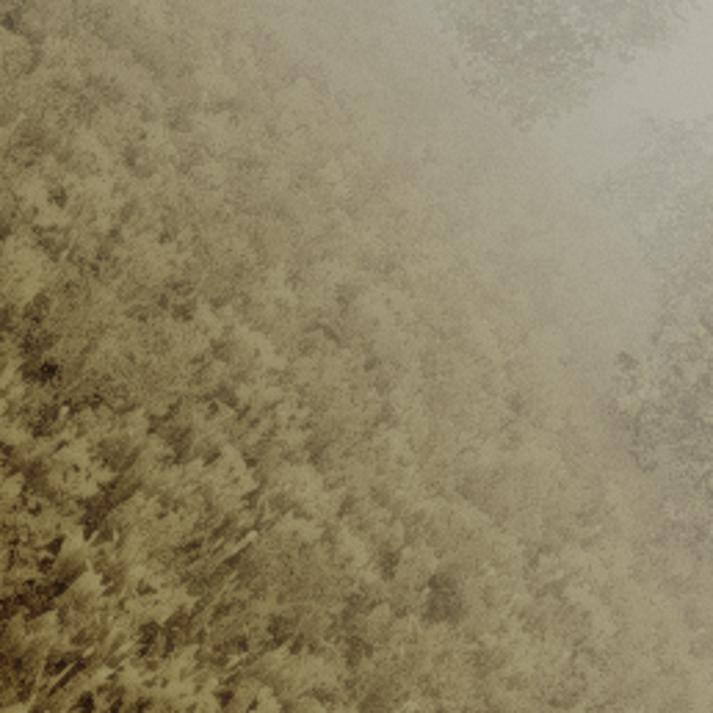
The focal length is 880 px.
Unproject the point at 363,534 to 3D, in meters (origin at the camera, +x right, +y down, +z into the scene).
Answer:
(0.13, 1.27, 7.25)

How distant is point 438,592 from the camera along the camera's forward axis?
8.09m

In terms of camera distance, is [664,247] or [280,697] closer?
[280,697]

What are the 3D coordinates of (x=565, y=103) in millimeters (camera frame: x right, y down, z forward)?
(4543, -5546, 18489)

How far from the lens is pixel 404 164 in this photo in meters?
13.8

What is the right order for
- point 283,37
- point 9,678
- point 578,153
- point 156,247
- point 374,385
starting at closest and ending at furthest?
point 9,678 < point 156,247 < point 374,385 < point 283,37 < point 578,153

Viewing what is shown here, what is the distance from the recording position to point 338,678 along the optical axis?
22.1 feet

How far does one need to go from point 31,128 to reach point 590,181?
20476mm

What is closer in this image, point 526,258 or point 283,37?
point 283,37

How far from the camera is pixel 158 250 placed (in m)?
7.89

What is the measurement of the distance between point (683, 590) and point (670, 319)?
20.6 feet

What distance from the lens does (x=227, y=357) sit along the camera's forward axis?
25.8 feet

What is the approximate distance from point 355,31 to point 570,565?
1317 cm

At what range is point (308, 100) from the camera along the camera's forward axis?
1250 centimetres

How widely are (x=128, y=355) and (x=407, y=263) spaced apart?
16.9ft

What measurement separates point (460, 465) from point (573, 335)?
239 inches

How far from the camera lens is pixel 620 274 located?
770 inches

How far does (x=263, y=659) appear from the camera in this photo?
19.7 ft

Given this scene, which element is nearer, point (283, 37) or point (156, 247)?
point (156, 247)

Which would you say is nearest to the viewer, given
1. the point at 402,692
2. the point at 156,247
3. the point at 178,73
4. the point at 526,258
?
the point at 402,692

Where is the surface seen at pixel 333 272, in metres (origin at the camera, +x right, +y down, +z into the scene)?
(-0.21, -0.98, 10.04)

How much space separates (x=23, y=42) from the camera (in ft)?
29.0

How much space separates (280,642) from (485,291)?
24.9 ft
